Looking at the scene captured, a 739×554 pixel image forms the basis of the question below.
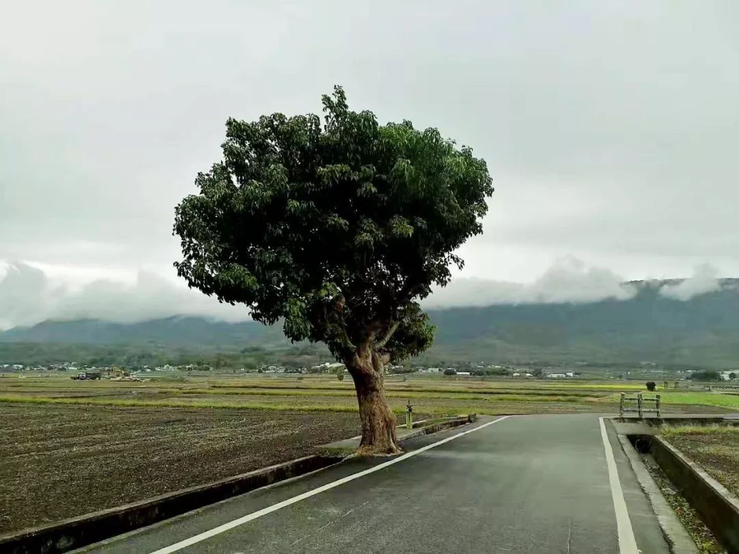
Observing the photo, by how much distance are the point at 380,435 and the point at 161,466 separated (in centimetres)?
612

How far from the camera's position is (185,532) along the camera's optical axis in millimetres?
7695

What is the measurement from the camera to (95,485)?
562 inches

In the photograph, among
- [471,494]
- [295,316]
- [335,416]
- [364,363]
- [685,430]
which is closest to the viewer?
[471,494]

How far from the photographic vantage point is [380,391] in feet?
53.4

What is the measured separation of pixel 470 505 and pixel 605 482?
12.7ft

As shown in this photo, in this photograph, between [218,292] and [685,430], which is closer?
[218,292]

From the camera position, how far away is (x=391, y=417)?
54.3ft

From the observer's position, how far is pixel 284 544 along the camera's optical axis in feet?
23.4

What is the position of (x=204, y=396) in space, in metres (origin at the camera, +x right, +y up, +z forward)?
(-17.74, -12.82, 67.75)

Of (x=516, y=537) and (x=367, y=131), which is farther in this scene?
(x=367, y=131)

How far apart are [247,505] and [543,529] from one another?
14.0 ft

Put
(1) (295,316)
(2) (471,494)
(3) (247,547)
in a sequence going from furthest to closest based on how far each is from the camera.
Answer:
(1) (295,316)
(2) (471,494)
(3) (247,547)

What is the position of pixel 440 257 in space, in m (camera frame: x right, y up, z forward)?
(1.94, 0.53, 17.25)

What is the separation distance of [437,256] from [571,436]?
905cm

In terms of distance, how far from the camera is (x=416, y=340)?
18.6 m

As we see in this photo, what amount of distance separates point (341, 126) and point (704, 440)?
1549 cm

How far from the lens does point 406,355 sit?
18609 millimetres

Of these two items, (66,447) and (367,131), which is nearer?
(367,131)

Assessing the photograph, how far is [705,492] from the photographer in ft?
30.6

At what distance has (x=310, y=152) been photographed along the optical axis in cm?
1515

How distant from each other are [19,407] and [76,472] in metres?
39.3

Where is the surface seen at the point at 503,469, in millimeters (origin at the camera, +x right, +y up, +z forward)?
(2865, -4126, 13516)
